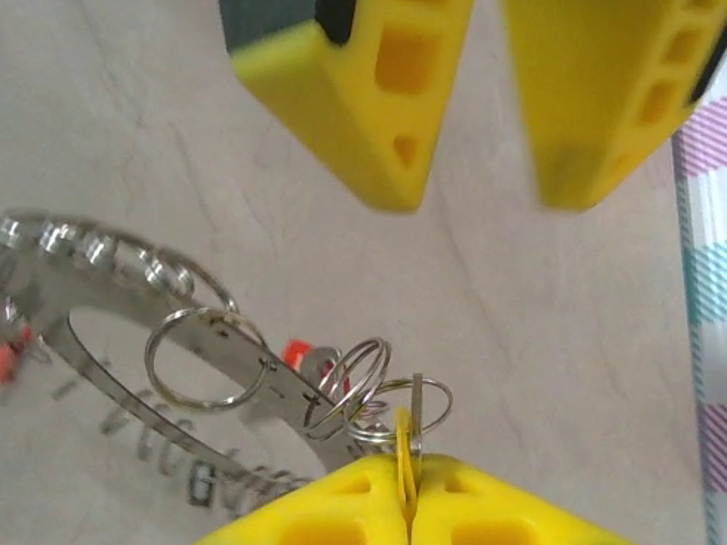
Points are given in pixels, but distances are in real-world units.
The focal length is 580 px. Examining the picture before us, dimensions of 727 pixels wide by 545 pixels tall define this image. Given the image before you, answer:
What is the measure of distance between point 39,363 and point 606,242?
467mm

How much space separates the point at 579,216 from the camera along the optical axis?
522 millimetres

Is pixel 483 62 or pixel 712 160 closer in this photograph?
pixel 483 62

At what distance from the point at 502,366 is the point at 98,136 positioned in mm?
307

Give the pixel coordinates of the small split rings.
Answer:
(200,357)

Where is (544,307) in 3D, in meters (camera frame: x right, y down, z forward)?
(0.149, 0.029, 0.472)

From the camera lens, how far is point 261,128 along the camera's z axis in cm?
36.3

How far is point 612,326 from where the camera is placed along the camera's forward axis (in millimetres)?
516

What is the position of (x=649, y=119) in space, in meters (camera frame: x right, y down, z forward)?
(0.062, -0.033, 0.121)

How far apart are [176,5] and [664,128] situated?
1.029 feet

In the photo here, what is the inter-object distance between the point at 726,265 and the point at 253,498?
0.55 metres

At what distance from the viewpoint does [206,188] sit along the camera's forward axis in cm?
33.6

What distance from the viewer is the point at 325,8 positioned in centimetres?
7.5

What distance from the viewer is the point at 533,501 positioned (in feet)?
0.24

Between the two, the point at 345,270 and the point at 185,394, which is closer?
the point at 185,394

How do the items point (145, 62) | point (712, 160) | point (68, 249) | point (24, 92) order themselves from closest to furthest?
point (68, 249) < point (24, 92) < point (145, 62) < point (712, 160)

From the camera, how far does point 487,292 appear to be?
44.0cm

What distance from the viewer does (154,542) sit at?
286 millimetres
